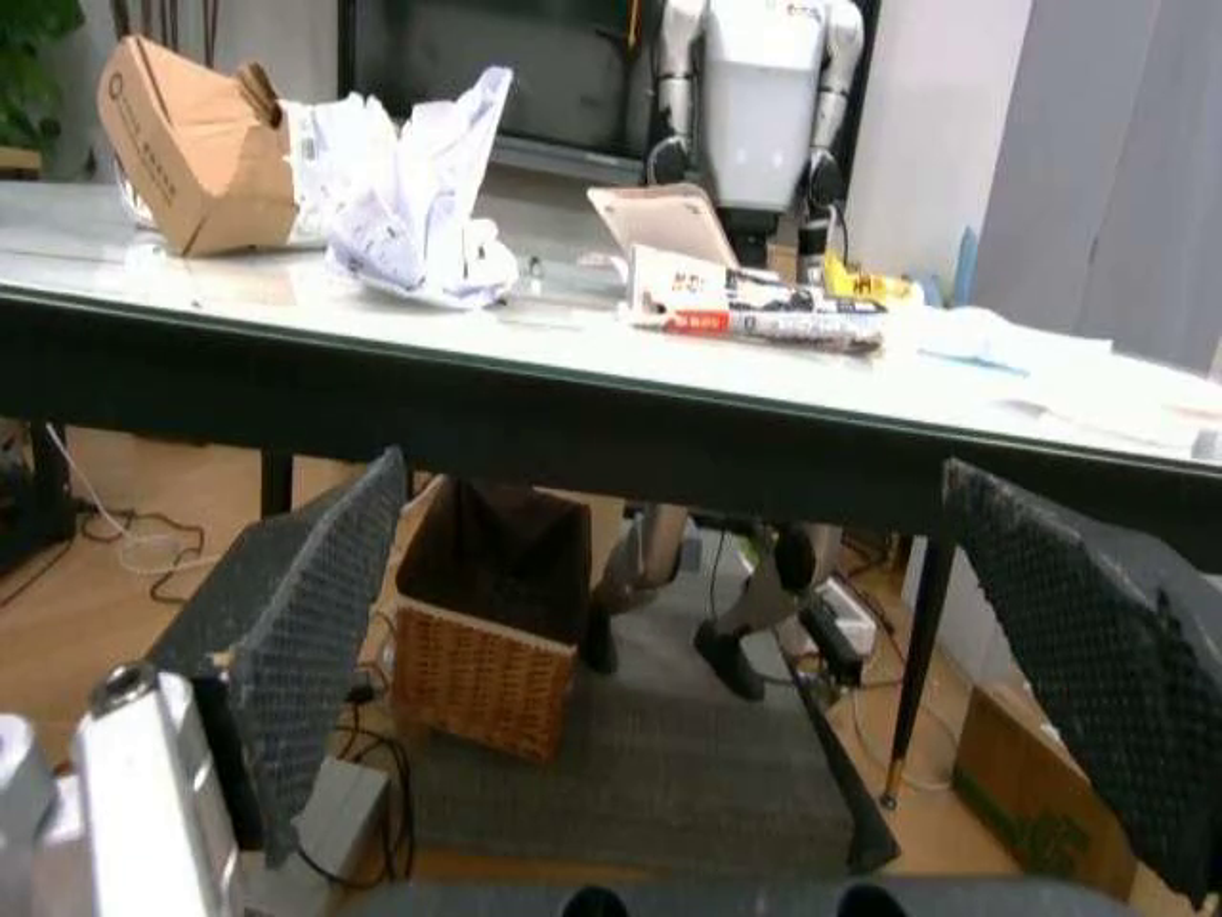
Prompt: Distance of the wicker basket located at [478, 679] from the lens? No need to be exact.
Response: Roughly 105 centimeters

